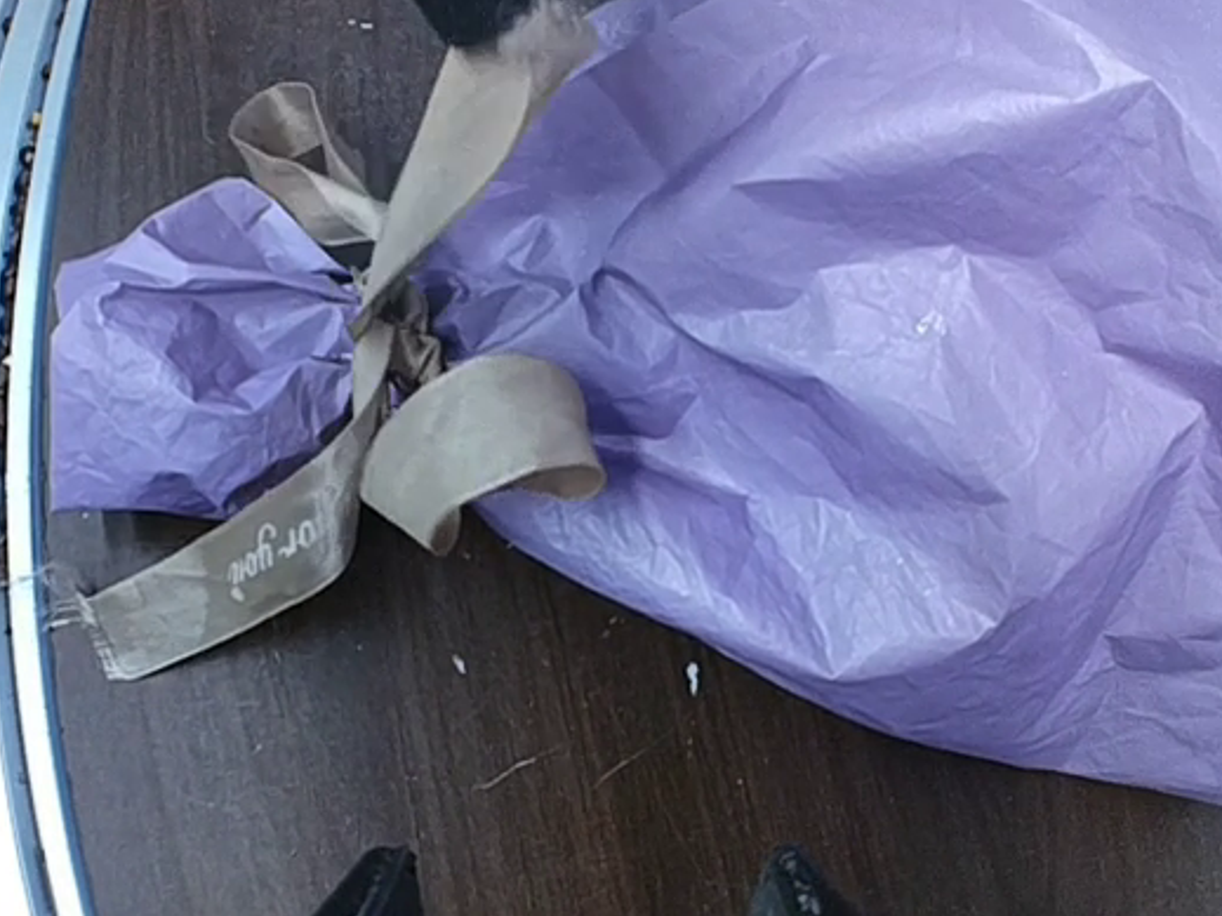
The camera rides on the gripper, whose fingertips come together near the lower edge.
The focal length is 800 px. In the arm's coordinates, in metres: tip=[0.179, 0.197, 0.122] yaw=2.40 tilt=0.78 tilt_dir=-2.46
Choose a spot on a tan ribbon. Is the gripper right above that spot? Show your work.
Tan ribbon: at (490, 427)
Going straight down, the gripper lands at: (525, 815)
Gap right in the picture ~ -0.011 m
Gap up in the picture ~ 0.077 m
Picture right, in the arm's axes = (cos(yaw), sin(yaw)) = (cos(2.40), sin(2.40)) = (-0.737, 0.675)
Picture up, in the arm's axes = (-sin(yaw), cos(yaw)) = (-0.675, -0.737)
Move = gap right * picture right + gap up * picture up = -0.011 * (-0.737, 0.675) + 0.077 * (-0.675, -0.737) = (-0.044, -0.064) m
Goal = tip + move = (0.179, 0.197) + (-0.044, -0.064) = (0.135, 0.133) m
Length of the move = sqrt((-0.044)**2 + (-0.064)**2) = 0.078 m
Lined up (within 0.02 m)? 0.078 >= 0.02, so no
